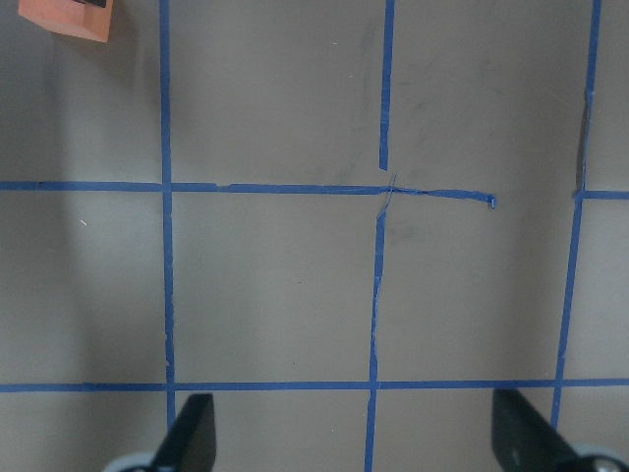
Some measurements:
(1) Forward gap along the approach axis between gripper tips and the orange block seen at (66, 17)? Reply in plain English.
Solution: The gripper's remaining advance to be level with the orange block seen at (66, 17) is 286 millimeters.
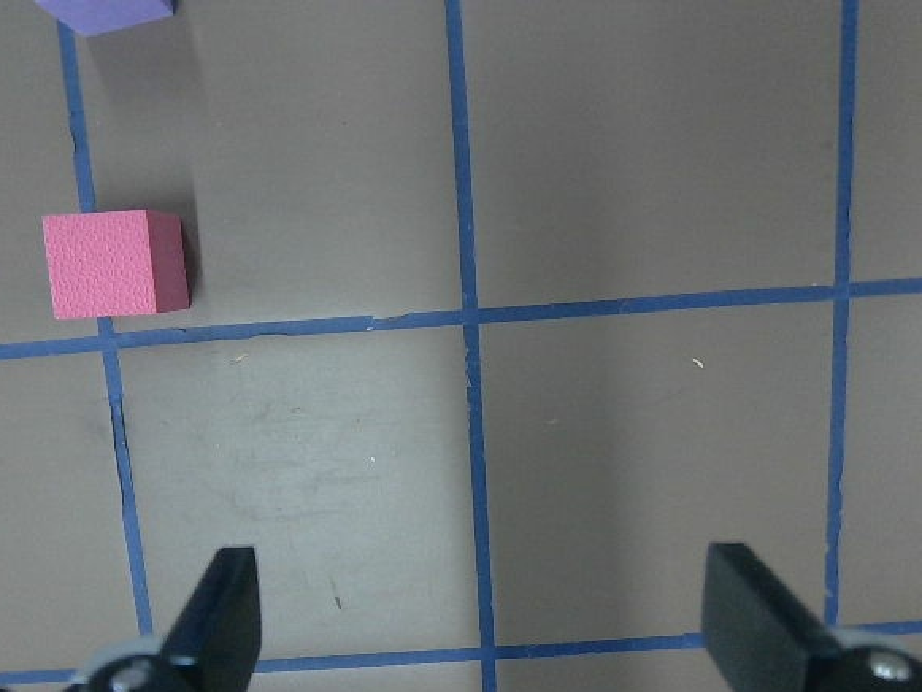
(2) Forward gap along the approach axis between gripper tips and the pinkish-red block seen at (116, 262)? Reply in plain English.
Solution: The gripper's remaining advance to be level with the pinkish-red block seen at (116, 262) is 273 millimeters.
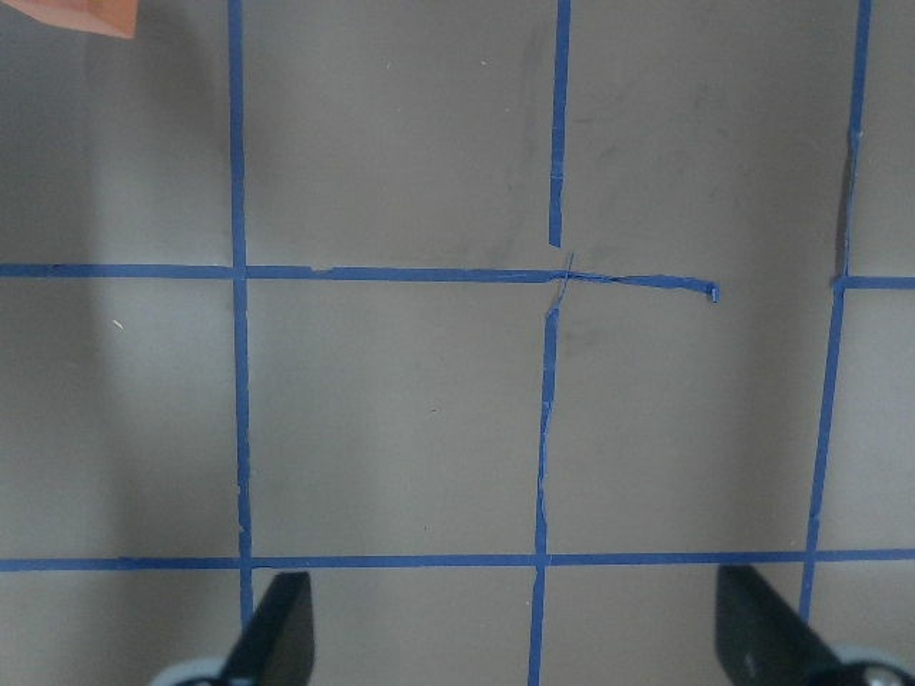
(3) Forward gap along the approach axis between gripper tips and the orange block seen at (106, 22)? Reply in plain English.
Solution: The gripper's remaining advance to be level with the orange block seen at (106, 22) is 286 millimeters.
